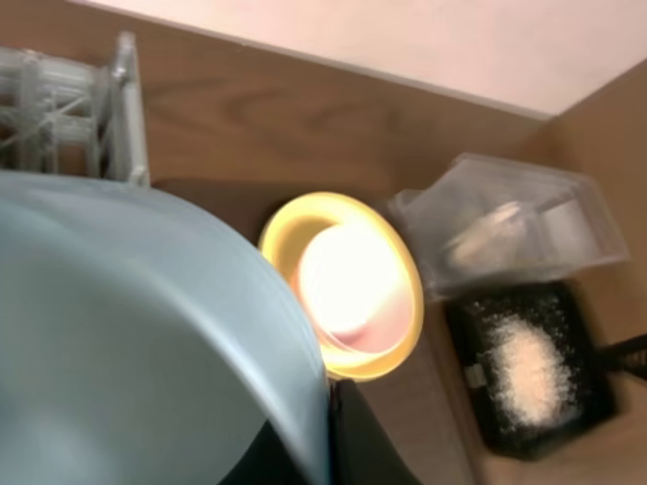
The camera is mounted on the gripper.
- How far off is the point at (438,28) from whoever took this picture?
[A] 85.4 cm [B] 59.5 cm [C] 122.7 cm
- B
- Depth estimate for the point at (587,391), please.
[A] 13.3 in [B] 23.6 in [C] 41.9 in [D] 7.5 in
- B
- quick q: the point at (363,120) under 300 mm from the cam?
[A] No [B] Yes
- A
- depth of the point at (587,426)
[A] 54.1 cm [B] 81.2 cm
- A
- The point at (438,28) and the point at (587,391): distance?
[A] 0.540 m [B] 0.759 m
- A
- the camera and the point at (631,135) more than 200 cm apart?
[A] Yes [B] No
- B
